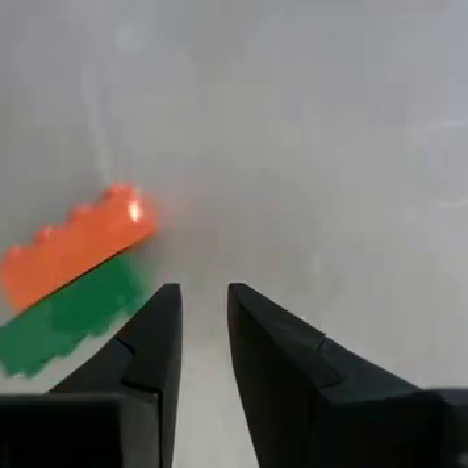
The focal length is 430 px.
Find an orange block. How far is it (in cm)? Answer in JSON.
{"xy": [74, 246], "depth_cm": 16.9}
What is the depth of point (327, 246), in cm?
19.6
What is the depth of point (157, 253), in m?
0.199
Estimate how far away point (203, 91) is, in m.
0.198
